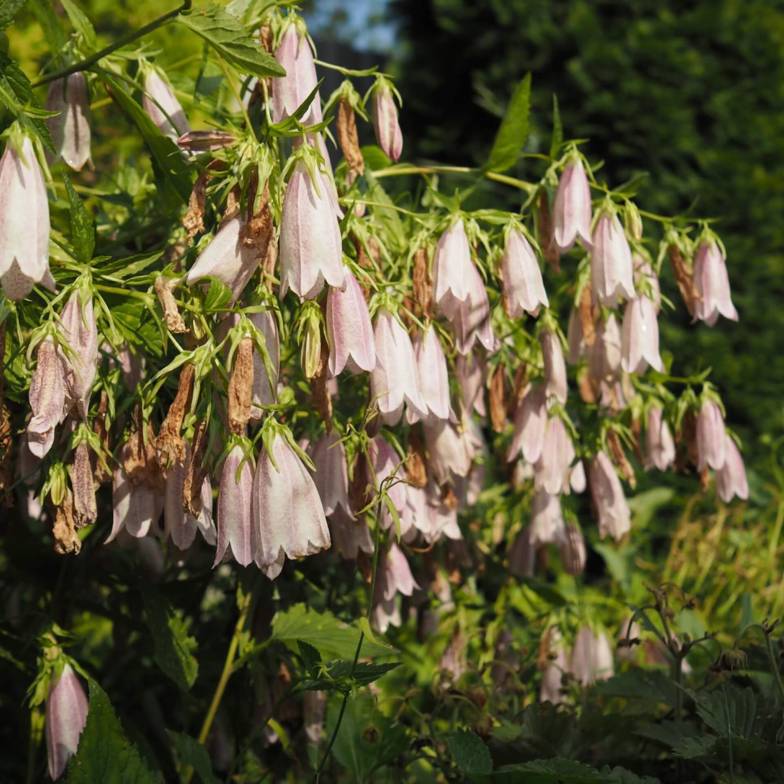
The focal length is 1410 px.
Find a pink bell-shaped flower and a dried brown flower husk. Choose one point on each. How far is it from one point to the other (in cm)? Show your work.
Pink bell-shaped flower: pixel (285, 508), depth ≈ 46.7 cm
Dried brown flower husk: pixel (176, 419), depth ≈ 46.4 cm
Gap across the image ≈ 4.7 cm
Depth gap = 46.7 − 46.4 = 0.3 cm
Straight-line distance = √(gap across the image² + depth gap²) = √(4.7² + 0.3²) = 4.7 cm
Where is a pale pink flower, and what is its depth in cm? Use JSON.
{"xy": [349, 329], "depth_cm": 48.3}
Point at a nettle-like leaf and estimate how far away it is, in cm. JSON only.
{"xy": [231, 41], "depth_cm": 48.5}
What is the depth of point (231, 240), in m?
0.483
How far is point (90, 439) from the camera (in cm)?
50.0
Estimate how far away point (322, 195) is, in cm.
47.7
